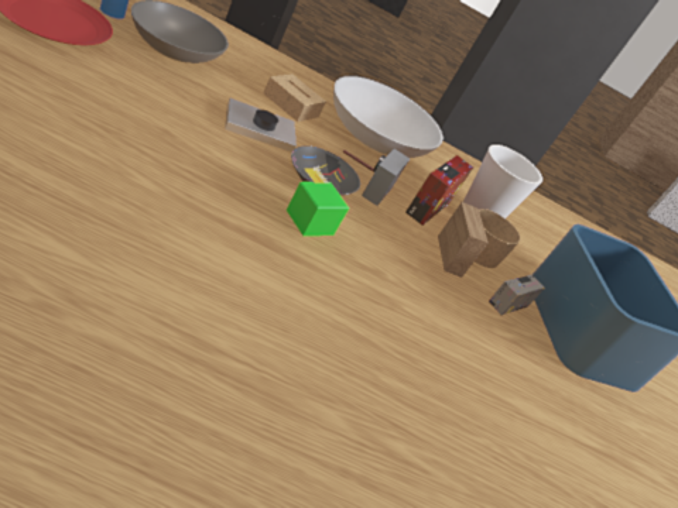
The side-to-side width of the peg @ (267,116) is 3 cm.
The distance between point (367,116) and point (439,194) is 25 cm.
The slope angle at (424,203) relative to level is 90 degrees.
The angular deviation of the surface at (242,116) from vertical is 90 degrees.
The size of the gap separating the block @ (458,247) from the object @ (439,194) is 2 cm.
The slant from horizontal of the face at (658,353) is 90 degrees.
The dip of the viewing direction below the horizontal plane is 34 degrees.
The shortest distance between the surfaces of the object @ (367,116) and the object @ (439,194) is 4 cm.
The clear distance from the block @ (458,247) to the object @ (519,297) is 4 cm.
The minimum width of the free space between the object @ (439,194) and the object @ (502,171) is 1 cm.
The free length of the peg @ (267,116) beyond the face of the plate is 1 cm.
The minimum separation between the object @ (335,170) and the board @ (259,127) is 2 cm.
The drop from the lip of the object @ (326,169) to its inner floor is 2 cm.
